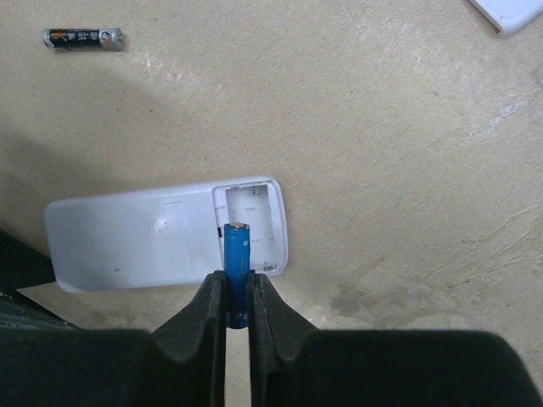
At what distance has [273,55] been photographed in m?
0.195

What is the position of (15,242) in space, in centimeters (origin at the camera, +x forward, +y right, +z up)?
(18.5, -13.7, -2.1)

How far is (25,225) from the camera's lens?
21.4cm

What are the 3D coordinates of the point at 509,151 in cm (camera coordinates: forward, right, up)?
(19.8, 12.2, 2.7)

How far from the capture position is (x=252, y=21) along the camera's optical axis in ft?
0.633

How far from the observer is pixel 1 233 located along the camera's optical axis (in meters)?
0.179

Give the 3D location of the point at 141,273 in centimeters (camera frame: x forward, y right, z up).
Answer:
(19.6, -7.1, -3.8)

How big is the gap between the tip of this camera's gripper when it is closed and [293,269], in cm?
6.9

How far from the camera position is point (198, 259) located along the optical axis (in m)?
0.194

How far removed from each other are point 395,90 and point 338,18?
0.047 meters

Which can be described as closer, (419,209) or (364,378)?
(364,378)

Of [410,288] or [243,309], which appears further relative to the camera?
[410,288]

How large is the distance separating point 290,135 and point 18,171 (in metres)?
0.163

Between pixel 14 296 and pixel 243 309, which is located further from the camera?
pixel 14 296

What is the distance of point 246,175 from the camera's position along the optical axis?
8.04 inches

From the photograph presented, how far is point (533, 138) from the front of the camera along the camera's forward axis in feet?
0.644

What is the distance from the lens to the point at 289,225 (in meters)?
0.207

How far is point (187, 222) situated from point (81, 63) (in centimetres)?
10.9

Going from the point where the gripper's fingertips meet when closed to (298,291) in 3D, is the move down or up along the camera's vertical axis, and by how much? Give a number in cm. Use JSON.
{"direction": "down", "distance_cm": 2.2}

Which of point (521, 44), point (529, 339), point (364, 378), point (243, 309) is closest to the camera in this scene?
point (364, 378)

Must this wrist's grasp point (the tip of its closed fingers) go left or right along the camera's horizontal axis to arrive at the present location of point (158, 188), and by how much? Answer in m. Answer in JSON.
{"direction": "left", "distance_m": 0.052}

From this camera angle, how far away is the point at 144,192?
0.194 meters

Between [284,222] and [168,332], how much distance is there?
123 millimetres

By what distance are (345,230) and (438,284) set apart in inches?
2.33

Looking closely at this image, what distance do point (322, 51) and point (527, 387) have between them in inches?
7.37

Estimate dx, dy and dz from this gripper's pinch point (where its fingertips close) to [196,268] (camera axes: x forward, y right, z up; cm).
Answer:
(4.7, -2.7, -0.6)

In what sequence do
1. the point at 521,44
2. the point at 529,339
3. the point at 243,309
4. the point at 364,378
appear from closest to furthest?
1. the point at 364,378
2. the point at 243,309
3. the point at 521,44
4. the point at 529,339
